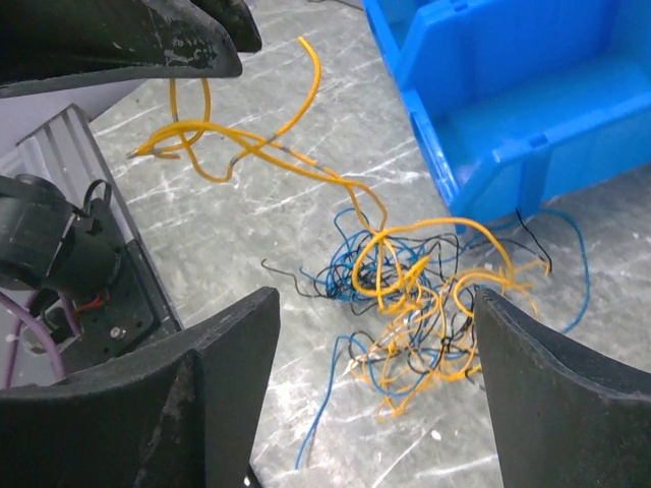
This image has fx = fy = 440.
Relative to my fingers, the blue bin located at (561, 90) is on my right.
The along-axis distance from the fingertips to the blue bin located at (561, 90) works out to 30.5 centimeters.
